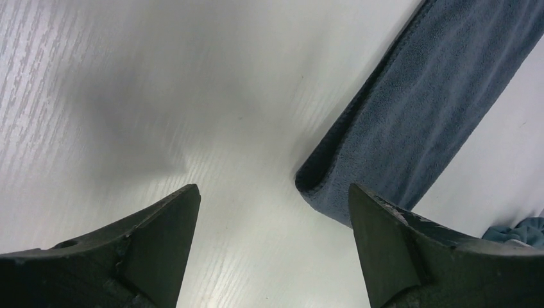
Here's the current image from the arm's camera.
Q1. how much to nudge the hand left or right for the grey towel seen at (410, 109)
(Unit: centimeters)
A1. right 11.6

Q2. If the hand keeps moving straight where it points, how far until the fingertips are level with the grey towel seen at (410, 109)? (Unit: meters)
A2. 0.096

